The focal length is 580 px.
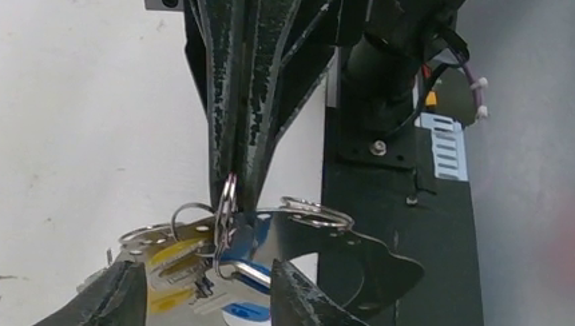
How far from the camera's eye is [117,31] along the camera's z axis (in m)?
0.56

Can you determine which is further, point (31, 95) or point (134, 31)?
point (134, 31)

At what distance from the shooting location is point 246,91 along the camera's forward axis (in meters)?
0.15

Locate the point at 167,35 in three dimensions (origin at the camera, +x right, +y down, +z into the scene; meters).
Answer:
(-0.118, -0.125, 0.569)

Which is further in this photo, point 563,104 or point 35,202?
point 563,104

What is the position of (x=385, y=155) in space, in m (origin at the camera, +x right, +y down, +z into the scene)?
(0.084, -0.006, 0.528)

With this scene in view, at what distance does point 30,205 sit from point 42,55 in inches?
6.41

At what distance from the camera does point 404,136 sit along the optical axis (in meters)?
0.55

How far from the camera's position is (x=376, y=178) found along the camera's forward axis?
1.699 feet

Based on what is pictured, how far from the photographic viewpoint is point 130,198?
460mm

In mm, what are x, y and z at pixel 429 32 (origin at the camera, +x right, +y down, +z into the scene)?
(108, -100, 473)

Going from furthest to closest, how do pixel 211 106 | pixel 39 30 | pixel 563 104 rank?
1. pixel 563 104
2. pixel 39 30
3. pixel 211 106

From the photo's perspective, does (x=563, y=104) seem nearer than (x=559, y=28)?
Yes

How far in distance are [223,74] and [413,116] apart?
16.17 inches

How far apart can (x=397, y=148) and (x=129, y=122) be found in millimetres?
240

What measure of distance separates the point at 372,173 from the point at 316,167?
5.0 centimetres

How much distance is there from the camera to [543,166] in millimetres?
564

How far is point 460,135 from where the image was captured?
56.8 cm

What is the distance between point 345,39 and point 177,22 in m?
0.41

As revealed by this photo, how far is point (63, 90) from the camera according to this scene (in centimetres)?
50.9

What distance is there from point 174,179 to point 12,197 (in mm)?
131

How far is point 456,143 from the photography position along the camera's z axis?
561mm

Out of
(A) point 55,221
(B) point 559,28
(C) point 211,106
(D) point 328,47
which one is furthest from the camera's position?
(B) point 559,28
